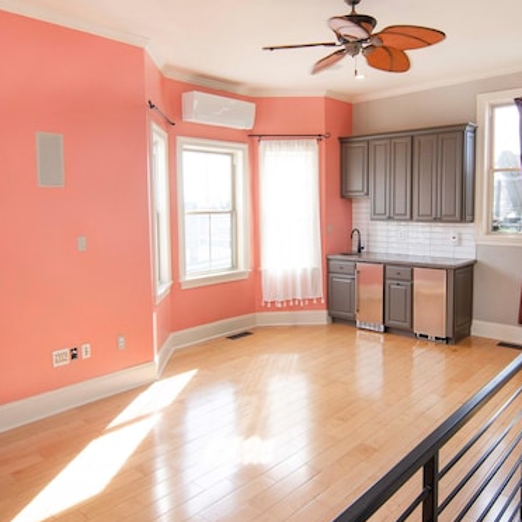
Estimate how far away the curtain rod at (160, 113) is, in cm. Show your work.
Edge pixels: (147, 101), (174, 126)
Actual span ≈ 34.4 cm
Apparent span = √((174 − 147)² + (126 − 101)²) = 37 px
Focal length ≈ 470 px
Distance from the camera = focal length × actual span / apparent span = 470 × 34.4 / 37 = 437.0 cm
